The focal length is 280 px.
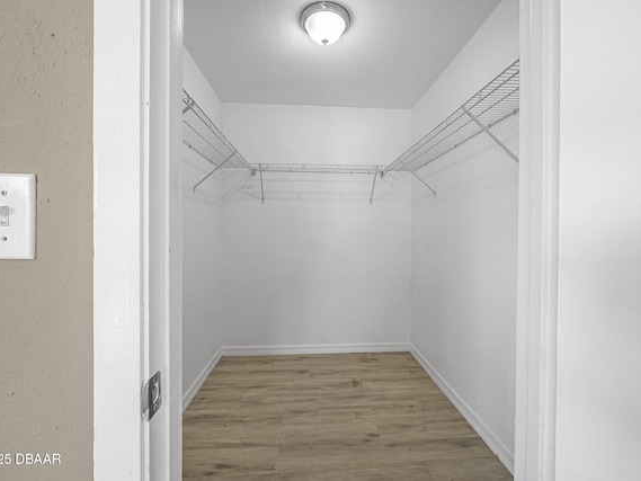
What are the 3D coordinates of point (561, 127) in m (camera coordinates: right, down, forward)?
(0.39, -0.18, 0.43)

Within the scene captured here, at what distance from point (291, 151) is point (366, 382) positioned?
211 cm

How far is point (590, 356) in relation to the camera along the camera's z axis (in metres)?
0.39

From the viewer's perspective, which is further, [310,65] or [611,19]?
[310,65]

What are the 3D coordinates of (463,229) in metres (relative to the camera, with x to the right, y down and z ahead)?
(0.95, -0.08, 1.80)

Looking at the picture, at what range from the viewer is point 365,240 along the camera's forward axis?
269 centimetres

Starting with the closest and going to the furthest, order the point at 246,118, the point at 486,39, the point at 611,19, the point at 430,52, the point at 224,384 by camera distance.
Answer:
the point at 611,19 → the point at 486,39 → the point at 430,52 → the point at 224,384 → the point at 246,118

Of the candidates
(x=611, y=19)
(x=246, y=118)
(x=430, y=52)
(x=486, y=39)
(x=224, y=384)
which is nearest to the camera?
(x=611, y=19)

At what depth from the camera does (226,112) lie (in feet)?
8.51

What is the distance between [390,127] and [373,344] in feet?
6.94

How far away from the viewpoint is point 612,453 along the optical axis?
1.21 ft

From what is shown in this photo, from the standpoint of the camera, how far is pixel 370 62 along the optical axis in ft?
6.38

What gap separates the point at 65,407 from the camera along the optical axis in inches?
16.2

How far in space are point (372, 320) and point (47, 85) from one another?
8.68 feet

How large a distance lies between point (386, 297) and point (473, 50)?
2.04m

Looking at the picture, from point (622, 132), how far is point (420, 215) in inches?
86.2

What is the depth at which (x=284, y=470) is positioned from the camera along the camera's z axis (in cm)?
139

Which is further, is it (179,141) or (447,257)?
(447,257)

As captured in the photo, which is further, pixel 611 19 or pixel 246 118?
pixel 246 118

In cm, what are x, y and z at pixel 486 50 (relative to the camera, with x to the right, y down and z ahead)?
(94, -108, 153)

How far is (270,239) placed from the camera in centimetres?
267

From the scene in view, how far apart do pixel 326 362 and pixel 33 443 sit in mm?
2268

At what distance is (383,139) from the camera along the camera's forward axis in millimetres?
2674
